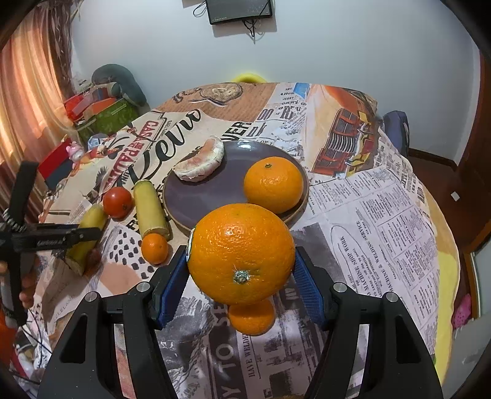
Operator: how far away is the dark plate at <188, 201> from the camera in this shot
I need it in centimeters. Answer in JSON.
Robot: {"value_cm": 24.3}
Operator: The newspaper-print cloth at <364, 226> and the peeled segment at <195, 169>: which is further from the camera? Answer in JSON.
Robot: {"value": "peeled segment"}
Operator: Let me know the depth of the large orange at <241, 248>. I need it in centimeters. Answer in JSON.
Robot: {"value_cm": 8.8}
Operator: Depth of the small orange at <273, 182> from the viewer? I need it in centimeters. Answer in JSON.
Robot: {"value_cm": 18.8}
